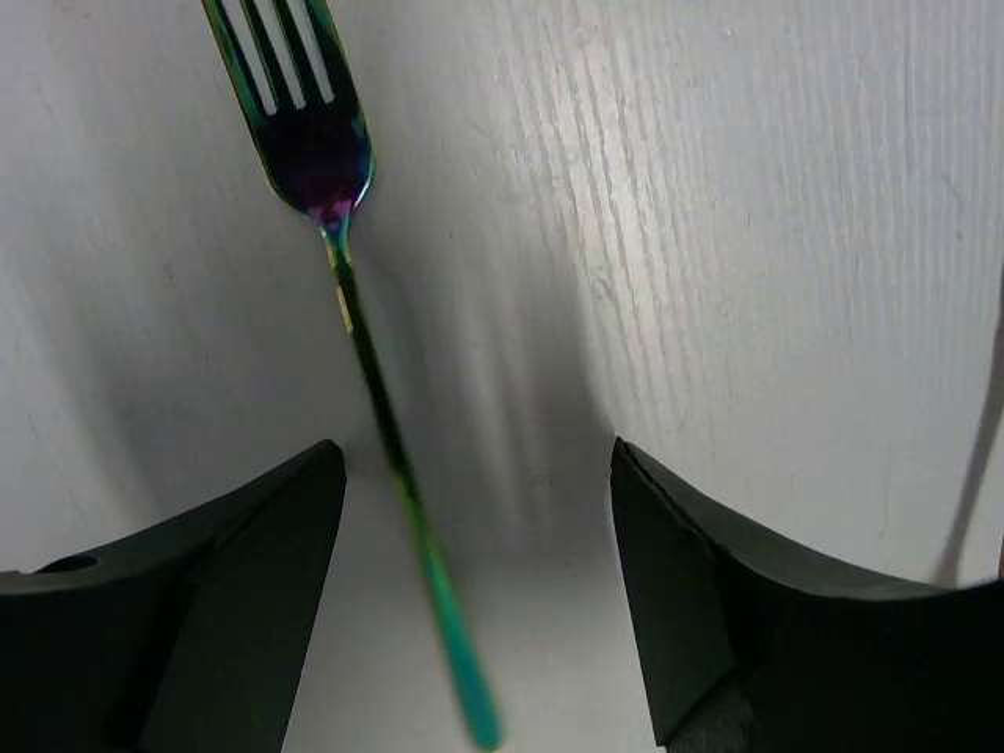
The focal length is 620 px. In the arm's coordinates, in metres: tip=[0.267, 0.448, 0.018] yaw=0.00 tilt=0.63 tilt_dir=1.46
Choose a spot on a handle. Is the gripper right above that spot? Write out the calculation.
Handle: at (385, 424)
Spot straight below the gripper: (476, 450)
Error right in the image ≈ -0.022 m
Error up in the image ≈ 0.007 m
Image right, in the arm's axes = (cos(yaw), sin(yaw)) = (cos(0.00), sin(0.00)) = (1.000, 0.000)
Image up, in the arm's axes = (-sin(yaw), cos(yaw)) = (0.000, 1.000)
Move = error right * image right + error up * image up = -0.022 * (1.000, 0.000) + 0.007 * (0.000, 1.000) = (-0.022, 0.007) m
New position = tip + move = (0.267, 0.448) + (-0.022, 0.007) = (0.245, 0.455) m
Length of the move = sqrt((-0.022)^2 + 0.007^2) = 0.023 m
Lined up (within 0.02 m)? 0.023 >= 0.02, so no
